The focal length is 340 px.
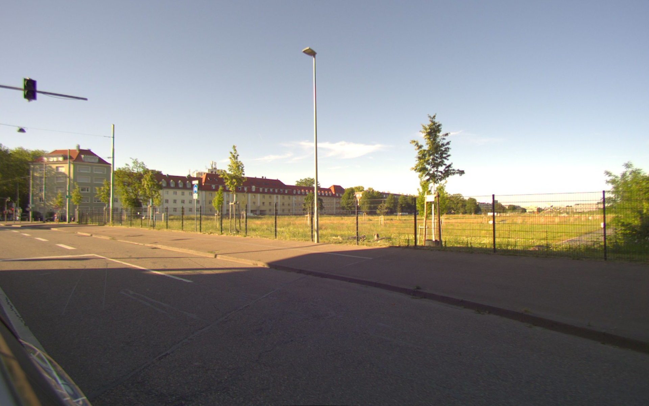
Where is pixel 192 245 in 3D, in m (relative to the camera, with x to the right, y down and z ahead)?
(-5.80, 1.95, 15.40)

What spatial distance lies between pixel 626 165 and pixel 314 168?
23718 mm

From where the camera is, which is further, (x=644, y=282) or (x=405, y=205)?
(x=405, y=205)

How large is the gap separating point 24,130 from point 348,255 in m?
32.7

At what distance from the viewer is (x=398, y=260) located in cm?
1004

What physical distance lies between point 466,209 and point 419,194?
12494 millimetres

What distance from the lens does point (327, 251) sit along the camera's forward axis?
487 inches

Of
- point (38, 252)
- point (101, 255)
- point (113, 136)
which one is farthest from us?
point (113, 136)

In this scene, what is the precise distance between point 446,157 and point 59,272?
12600mm

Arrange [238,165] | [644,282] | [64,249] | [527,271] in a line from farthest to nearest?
[238,165] → [64,249] → [527,271] → [644,282]

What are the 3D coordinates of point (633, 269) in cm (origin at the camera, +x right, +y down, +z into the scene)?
(699, 147, 750)

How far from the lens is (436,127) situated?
42.1ft

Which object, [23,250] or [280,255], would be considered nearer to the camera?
[280,255]

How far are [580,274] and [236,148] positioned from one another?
1941 centimetres

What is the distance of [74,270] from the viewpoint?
28.6 feet

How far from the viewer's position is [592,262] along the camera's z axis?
834 centimetres

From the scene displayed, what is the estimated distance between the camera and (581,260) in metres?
8.49

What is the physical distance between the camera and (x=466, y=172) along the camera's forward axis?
1197cm

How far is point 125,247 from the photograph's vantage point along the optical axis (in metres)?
16.0

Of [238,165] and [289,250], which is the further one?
[238,165]

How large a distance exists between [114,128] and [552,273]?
128 ft

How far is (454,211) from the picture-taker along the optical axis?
10768 millimetres

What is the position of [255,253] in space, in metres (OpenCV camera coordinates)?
(-2.38, 1.85, 12.47)
